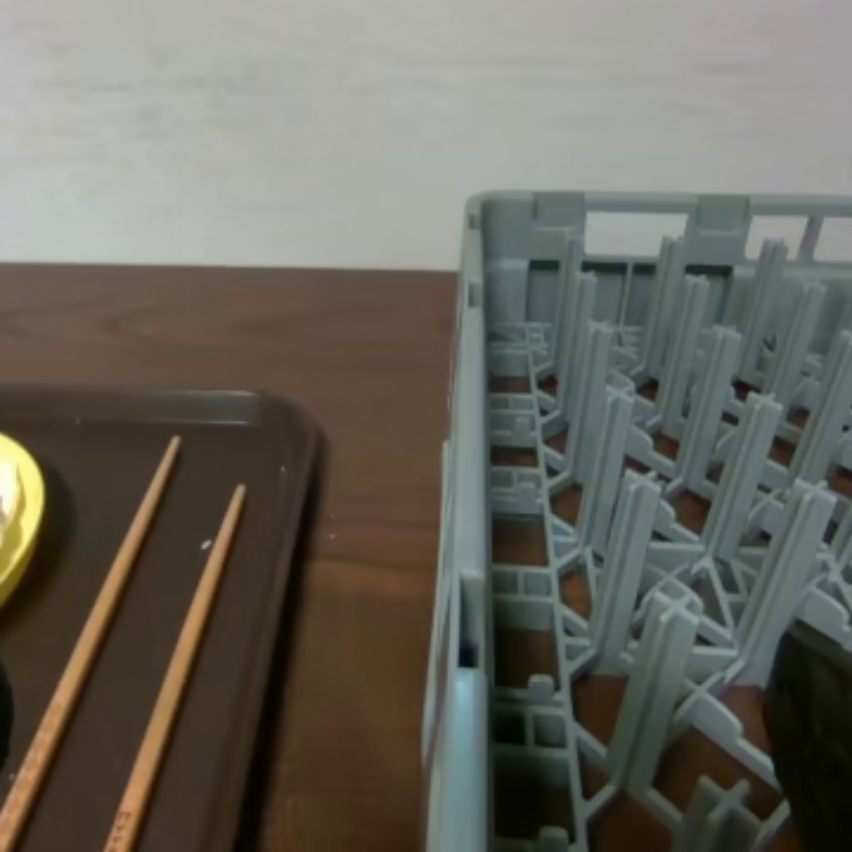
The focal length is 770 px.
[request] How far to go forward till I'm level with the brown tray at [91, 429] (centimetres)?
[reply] 31.1 cm
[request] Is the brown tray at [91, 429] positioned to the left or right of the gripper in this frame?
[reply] left
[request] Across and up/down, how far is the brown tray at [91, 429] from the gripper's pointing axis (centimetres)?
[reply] left 15.7 cm, down 10.8 cm
